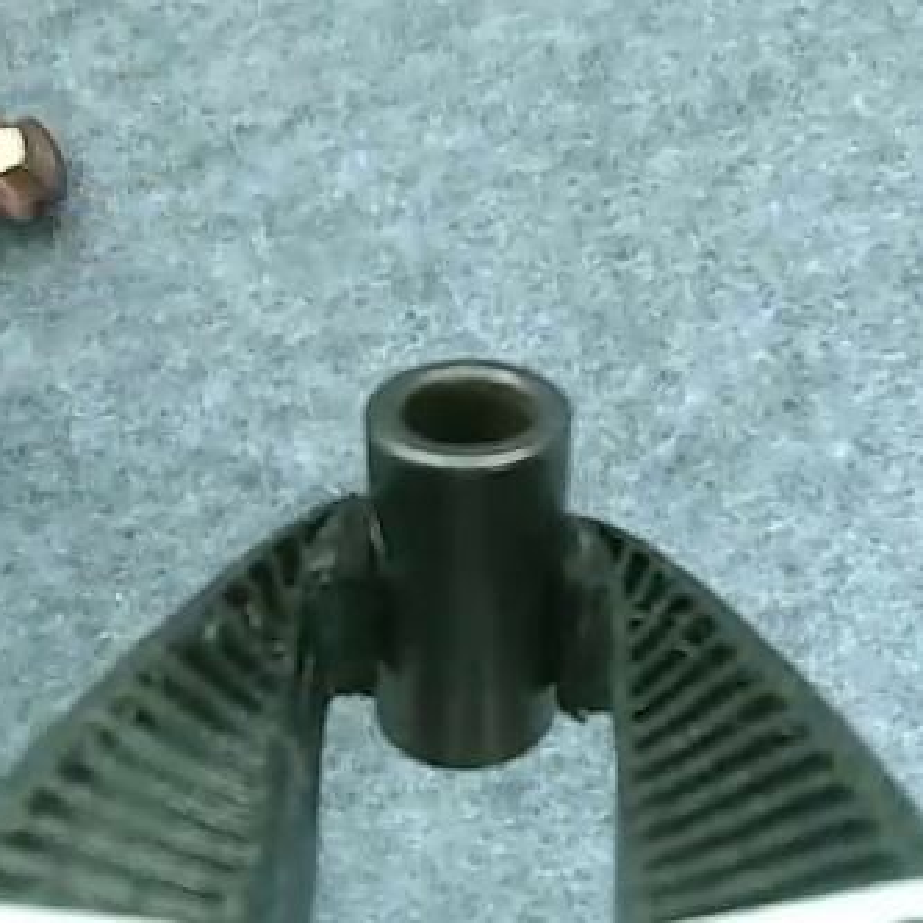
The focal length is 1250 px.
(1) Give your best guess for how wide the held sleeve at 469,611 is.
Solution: About 18 millimeters
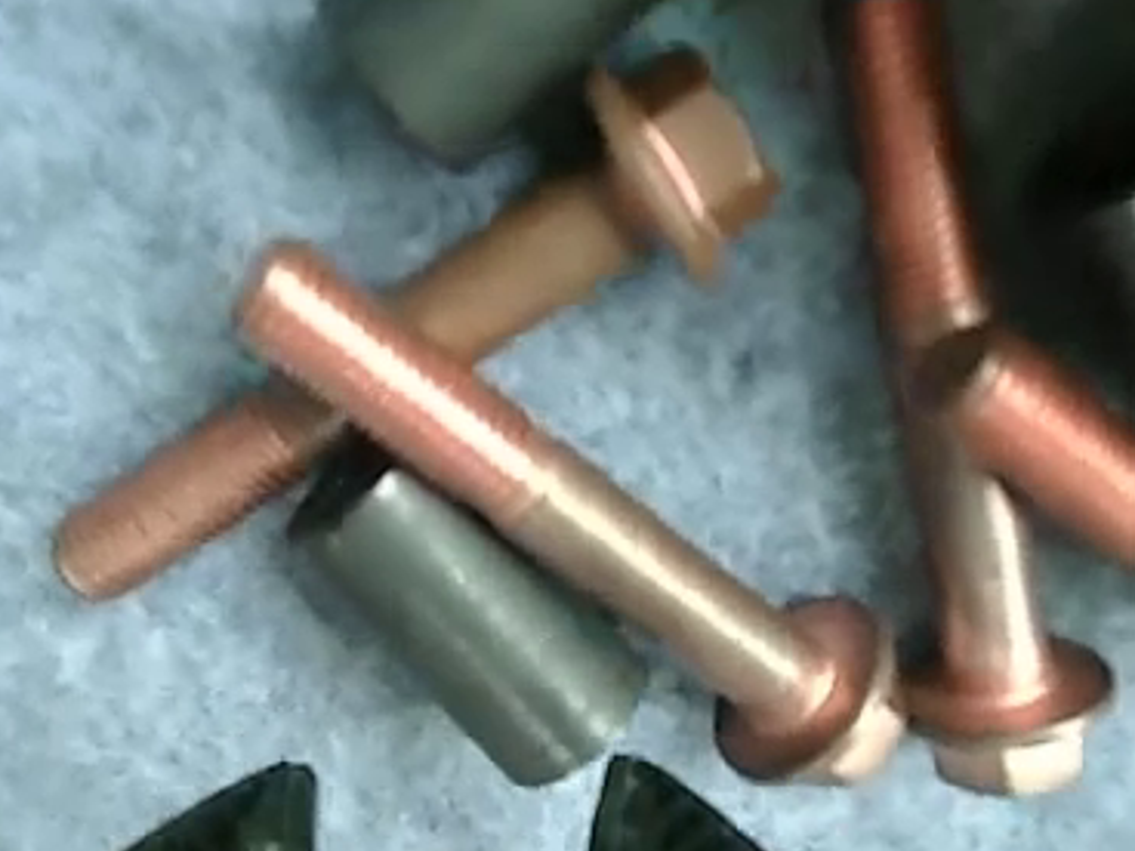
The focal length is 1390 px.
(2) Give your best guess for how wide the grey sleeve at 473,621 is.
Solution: About 14 millimeters
